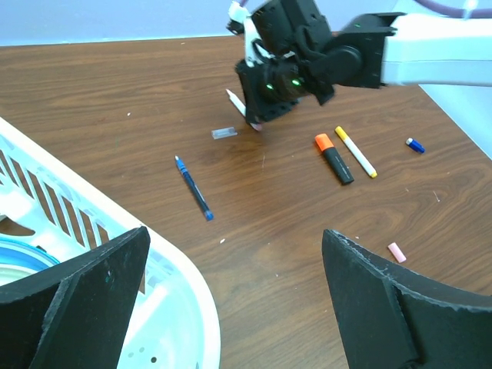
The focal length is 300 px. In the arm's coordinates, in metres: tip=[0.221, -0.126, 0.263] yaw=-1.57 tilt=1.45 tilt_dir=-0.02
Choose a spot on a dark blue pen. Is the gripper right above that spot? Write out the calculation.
Dark blue pen: at (181, 167)
Going straight down, the gripper lands at: (214, 289)
Gap right in the image ~ -0.049 m
Gap up in the image ~ 0.223 m
Image right, in the arm's axes = (cos(yaw), sin(yaw)) = (cos(-1.57), sin(-1.57)) = (0.001, -1.000)
Image up, in the arm's axes = (-sin(yaw), cos(yaw)) = (1.000, 0.001)
Move = gap right * image right + gap up * image up = -0.049 * (0.001, -1.000) + 0.223 * (1.000, 0.001) = (0.223, 0.049) m
Goal = tip + move = (0.221, -0.126) + (0.223, 0.049) = (0.444, -0.077) m
Distance to move = sqrt(0.223**2 + 0.049**2) = 0.228 m
Lined up (within 0.02 m)? 0.228 >= 0.02, so no
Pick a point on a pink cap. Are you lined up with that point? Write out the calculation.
Pink cap: at (393, 247)
Going straight down, the gripper lands at: (214, 289)
Gap right in the image ~ 0.290 m
Gap up in the image ~ 0.123 m
Image right, in the arm's axes = (cos(yaw), sin(yaw)) = (cos(-1.57), sin(-1.57)) = (0.001, -1.000)
Image up, in the arm's axes = (-sin(yaw), cos(yaw)) = (1.000, 0.001)
Move = gap right * image right + gap up * image up = 0.290 * (0.001, -1.000) + 0.123 * (1.000, 0.001) = (0.123, -0.290) m
Goal = tip + move = (0.221, -0.126) + (0.123, -0.290) = (0.344, -0.416) m
Distance to move = sqrt(0.123**2 + (-0.290)**2) = 0.315 m
Lined up (within 0.02 m)? 0.315 >= 0.02, so no
